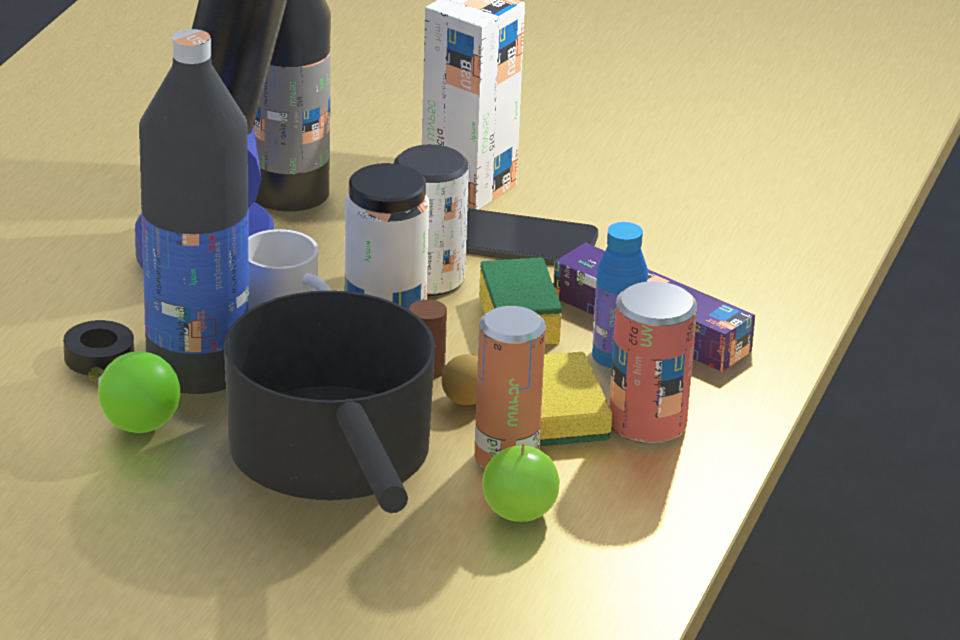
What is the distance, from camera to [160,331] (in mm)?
2507

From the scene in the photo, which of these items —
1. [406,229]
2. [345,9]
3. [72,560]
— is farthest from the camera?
[345,9]

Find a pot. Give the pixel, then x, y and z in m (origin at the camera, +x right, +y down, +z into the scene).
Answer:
[330, 366], at (-0.126, 0.039, 2.528)

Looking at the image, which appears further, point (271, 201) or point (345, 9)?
point (345, 9)

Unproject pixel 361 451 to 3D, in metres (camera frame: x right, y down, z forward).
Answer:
(-0.090, 0.099, 2.273)

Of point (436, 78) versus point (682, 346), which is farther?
point (436, 78)

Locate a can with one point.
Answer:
[652, 362]

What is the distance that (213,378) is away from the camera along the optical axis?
8.281 feet

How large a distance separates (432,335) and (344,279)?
0.183 metres

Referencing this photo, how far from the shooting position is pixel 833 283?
8.918 ft

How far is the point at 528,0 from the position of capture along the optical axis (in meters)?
3.202

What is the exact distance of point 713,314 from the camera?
102.04 inches

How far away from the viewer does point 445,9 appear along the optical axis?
2.736 meters

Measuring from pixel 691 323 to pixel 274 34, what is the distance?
1.496 feet

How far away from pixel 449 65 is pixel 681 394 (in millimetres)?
452

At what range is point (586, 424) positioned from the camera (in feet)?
8.121

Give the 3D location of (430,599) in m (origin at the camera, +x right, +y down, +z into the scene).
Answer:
(-0.038, 0.213, 2.295)

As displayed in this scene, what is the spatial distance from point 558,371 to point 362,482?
0.724ft

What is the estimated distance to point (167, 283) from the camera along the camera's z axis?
2.477 metres
